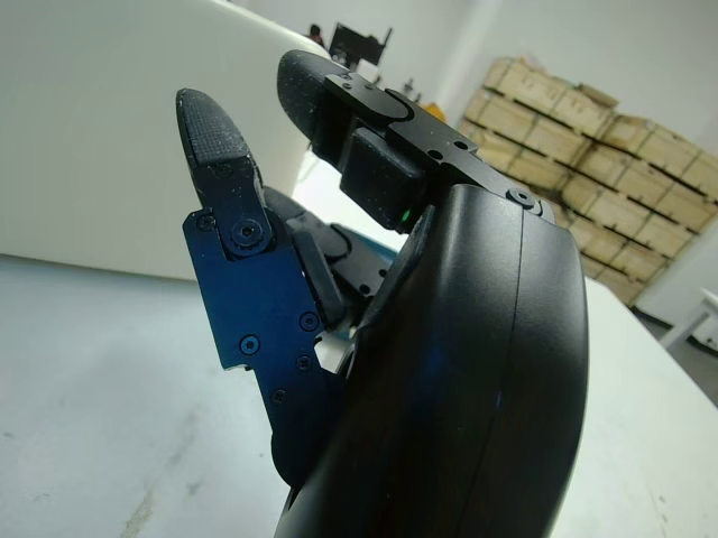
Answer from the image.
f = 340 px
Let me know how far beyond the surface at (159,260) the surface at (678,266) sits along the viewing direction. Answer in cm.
around 225.0 cm
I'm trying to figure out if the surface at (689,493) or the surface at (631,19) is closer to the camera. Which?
the surface at (689,493)
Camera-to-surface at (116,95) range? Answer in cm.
around 17.0 cm
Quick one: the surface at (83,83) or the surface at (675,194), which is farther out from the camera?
the surface at (675,194)
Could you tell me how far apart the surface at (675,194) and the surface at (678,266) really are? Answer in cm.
around 62.8 cm
